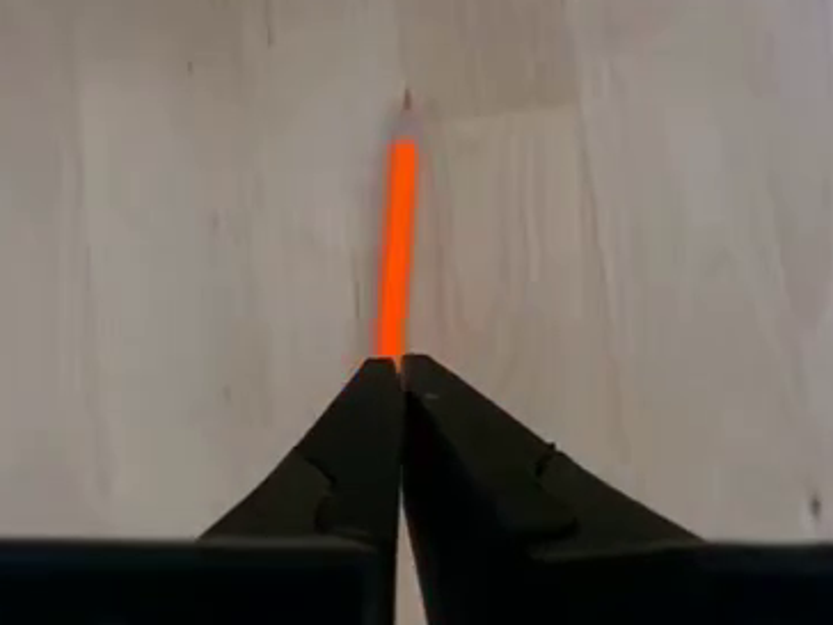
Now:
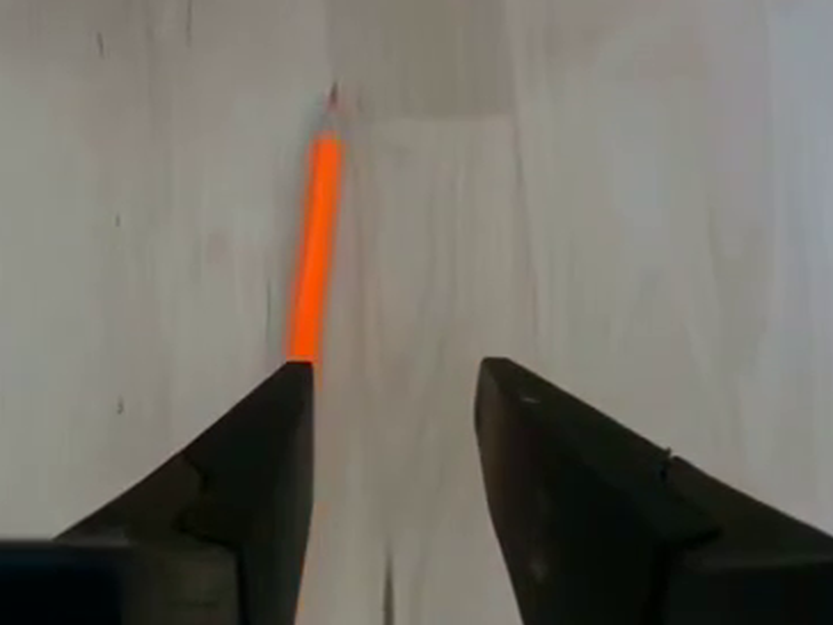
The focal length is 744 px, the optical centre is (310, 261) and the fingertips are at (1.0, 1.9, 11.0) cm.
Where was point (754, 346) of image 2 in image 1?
[818, 312]
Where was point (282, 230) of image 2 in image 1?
[366, 227]
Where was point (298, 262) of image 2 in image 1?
[381, 256]
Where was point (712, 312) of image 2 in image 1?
[776, 281]
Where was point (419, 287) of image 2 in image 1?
[495, 273]
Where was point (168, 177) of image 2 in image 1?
[259, 181]
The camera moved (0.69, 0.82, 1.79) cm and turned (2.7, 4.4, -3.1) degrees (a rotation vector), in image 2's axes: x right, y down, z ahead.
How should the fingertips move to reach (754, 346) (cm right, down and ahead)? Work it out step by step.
In image 1: (818, 312)
Lens distortion: small
With the camera's turn undone = (818, 312) rotated by (-2.7, -4.4, 3.1) degrees = (736, 369)
Shift in y = 369 - 346 = 23 px
Pixels from centre = 369 - 261 = 108 px
Depth = (focal length * move down - pixels from centre * move ahead) / shift = (744 * 0.82 - 108 * 1.79) / 23 = (610.08 - 193.32) / 23 = 416.76 / 23 = 18.1 cm
Right of the camera = (x - centre x) * depth / focal length = (754 - 310) * 18.1 / 744 = 10.8 cm
Down from the camera = (y - centre y) * depth / focal length = (346 - 261) * 18.1 / 744 = 2.1 cm
Offset = (right, down, depth) - fingertips = (10.8, 2.1, 18.1) - (1.0, 1.9, 11.0) = (9.8, 0.2, 7.1) cm
Is that point where the fingertips would close? no
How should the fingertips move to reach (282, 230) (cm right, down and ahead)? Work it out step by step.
In image 1: (366, 227)
Lens distortion: small
With the camera's turn undone = (366, 227) rotated by (-2.7, -4.4, 3.1) degrees = (310, 264)
Shift in y = 264 - 230 = 34 px
Pixels from centre = 264 - 261 = 3 px
Depth = (focal length * move down - pixels from centre * move ahead) / shift = (744 * 0.82 - 3 * 1.79) / 34 = (610.08 - 5.37) / 34 = 604.71 / 34 = 17.8 cm
Right of the camera = (x - centre x) * depth / focal length = (282 - 310) * 17.8 / 744 = -0.7 cm
Down from the camera = (y - centre y) * depth / focal length = (230 - 261) * 17.8 / 744 = -0.7 cm
Offset = (right, down, depth) - fingertips = (-0.7, -0.7, 17.8) - (1.0, 1.9, 11.0) = (-1.7, -2.6, 6.8) cm
Is that point where the fingertips would close? no
